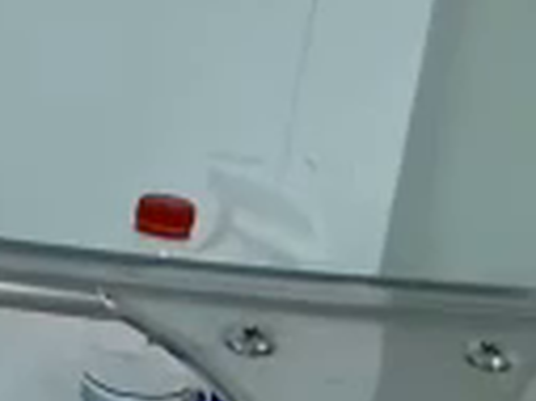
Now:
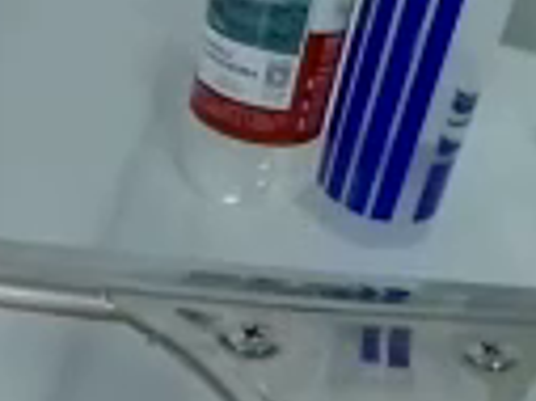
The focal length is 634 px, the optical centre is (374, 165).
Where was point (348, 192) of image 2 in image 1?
out of view
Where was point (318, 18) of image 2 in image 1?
out of view
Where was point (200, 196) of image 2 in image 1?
out of view
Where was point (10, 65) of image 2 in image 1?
out of view
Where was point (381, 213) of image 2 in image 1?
out of view
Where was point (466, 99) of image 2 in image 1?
out of view
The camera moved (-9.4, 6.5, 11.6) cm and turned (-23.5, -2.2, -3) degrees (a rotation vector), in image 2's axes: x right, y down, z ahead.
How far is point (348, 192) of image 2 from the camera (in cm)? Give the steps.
In image 1: out of view, so can't triangulate
Estimated depth ≈ 28.0 cm
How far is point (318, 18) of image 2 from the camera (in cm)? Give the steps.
In image 1: out of view, so can't triangulate
Estimated depth ≈ 24.9 cm
